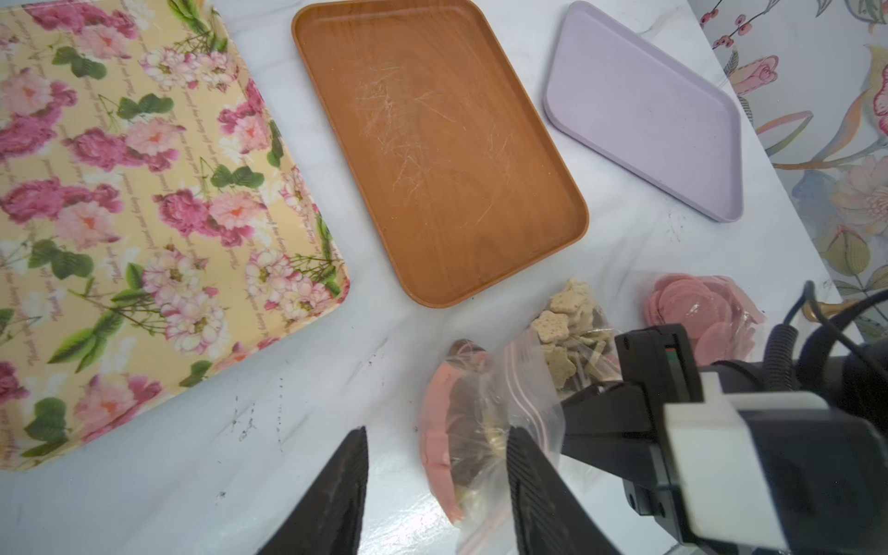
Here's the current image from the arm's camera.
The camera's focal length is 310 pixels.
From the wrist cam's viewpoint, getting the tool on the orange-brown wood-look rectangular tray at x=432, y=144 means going up.
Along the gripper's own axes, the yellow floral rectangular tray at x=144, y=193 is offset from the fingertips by 21.5 centimetres left, 3.3 centimetres up and 16.3 centimetres forward.
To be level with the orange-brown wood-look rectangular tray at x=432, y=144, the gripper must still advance 26.7 centimetres.
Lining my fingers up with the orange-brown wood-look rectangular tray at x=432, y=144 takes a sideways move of 0.7 centimetres left.
